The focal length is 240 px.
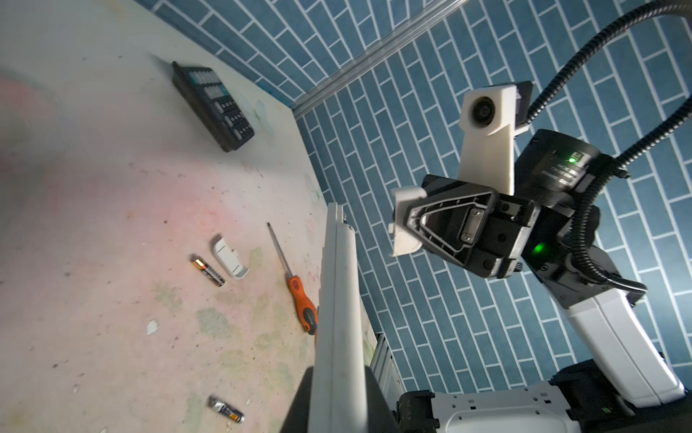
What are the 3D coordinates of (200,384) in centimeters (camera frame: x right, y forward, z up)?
(-14.0, 24.8, -14.1)

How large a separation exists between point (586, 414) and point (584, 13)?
734mm

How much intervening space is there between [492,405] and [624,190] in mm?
545

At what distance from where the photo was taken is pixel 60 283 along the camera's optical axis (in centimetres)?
18.5

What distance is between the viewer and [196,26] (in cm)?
44.0

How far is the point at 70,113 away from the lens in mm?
229

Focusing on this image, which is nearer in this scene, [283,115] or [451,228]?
[451,228]

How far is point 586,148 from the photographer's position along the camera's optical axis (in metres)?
0.219

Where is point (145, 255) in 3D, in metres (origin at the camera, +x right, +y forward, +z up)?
(-0.192, 0.244, -0.017)

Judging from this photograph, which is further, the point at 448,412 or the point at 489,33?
the point at 489,33

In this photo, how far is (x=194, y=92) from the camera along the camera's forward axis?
1.129ft

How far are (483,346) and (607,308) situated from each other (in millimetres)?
486

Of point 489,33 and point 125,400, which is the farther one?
point 489,33

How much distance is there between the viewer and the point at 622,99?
52.3 centimetres

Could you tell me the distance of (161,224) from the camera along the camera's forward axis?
269 millimetres

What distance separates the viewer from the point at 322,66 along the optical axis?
2.188 ft

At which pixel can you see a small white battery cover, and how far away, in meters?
(406, 221), 0.185 meters

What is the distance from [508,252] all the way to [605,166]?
133 millimetres
